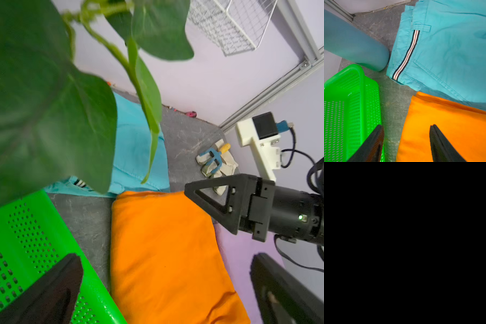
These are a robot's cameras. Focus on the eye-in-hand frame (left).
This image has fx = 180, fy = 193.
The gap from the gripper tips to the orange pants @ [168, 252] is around 27.7 cm.
